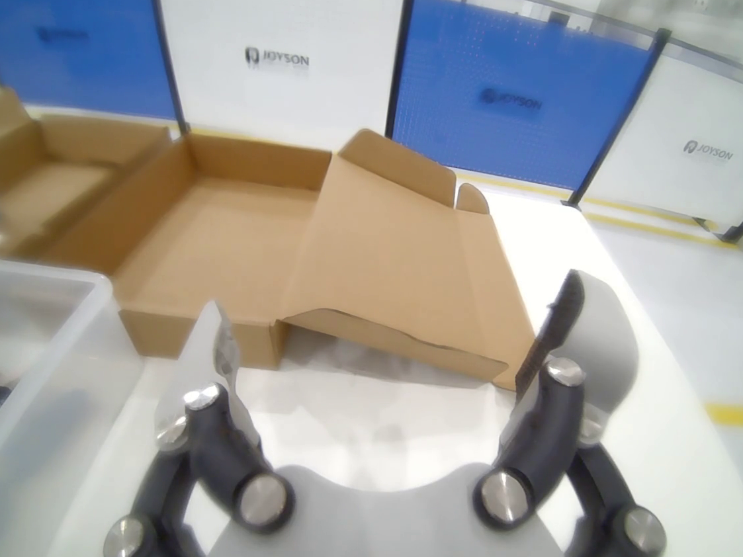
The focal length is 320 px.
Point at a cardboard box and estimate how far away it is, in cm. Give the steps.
Position in the image: (357, 245)
Edge pixels: (72, 228), (508, 265)
Span in the image = sqrt((508 - 72)**2 + (265 - 228)**2) = 438 px
Actual span ~ 49.2 cm
Depth = focal length * actual span / span in the image = 320 * 49.2 / 438 = 35.9 cm
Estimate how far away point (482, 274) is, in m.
0.414
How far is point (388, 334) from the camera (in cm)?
23.9
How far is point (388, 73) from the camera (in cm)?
197.0
